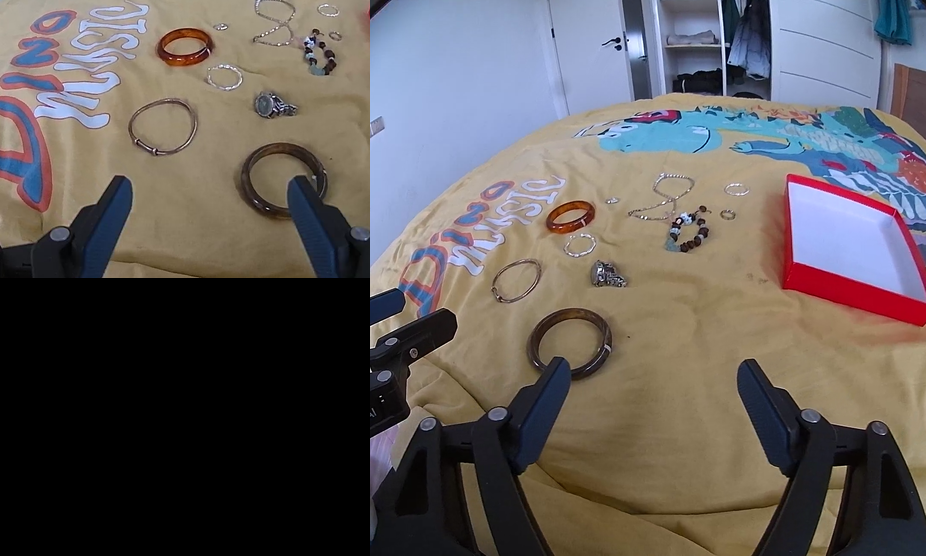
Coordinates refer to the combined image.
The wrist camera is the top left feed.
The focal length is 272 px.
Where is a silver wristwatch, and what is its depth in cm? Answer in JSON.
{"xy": [274, 106], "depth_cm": 27.8}
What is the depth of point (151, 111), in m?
0.279
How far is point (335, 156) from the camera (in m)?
0.236
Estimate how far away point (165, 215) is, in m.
0.203
